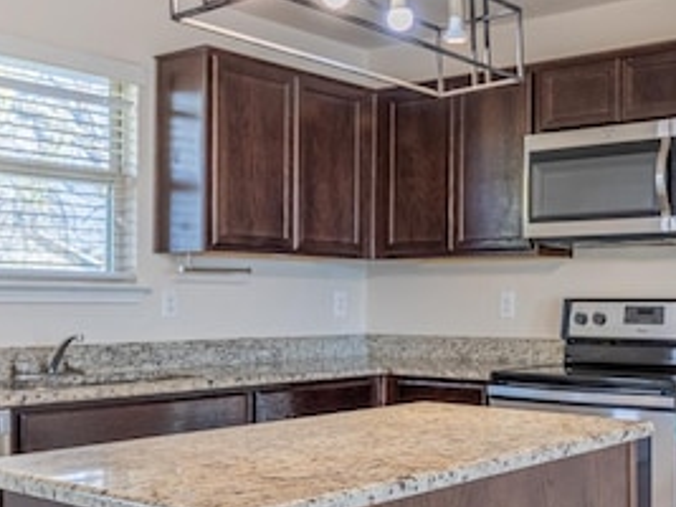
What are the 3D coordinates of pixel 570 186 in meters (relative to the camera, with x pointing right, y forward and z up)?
(0.91, 3.82, 0.26)

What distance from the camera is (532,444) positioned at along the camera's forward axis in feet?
6.06

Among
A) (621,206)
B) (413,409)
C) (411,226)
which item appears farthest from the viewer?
(411,226)

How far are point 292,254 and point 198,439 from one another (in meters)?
2.23

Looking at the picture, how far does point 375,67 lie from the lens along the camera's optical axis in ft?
16.8

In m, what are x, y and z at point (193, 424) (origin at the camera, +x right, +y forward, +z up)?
(-0.48, 3.42, -0.58)

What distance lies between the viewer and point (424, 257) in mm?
4400

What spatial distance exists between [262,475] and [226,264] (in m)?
2.80

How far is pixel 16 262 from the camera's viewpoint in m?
3.66

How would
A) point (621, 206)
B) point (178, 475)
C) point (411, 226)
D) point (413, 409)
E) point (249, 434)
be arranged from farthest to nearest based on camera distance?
point (411, 226) > point (621, 206) > point (413, 409) > point (249, 434) > point (178, 475)

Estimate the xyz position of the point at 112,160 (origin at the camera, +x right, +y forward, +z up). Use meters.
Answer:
(-0.86, 3.98, 0.36)

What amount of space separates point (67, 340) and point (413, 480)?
7.61 feet

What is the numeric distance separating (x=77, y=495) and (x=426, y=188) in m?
3.03

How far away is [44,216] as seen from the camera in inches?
148

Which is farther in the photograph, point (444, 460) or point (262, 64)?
point (262, 64)

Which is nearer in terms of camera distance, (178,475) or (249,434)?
(178,475)

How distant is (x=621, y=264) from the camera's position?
160 inches

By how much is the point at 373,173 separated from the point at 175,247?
1.01m

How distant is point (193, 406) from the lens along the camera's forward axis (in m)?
3.42

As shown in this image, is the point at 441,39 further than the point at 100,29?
No

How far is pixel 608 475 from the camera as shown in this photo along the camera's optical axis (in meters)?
2.09

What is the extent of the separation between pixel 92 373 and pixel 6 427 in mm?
897

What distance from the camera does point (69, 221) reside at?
384 centimetres
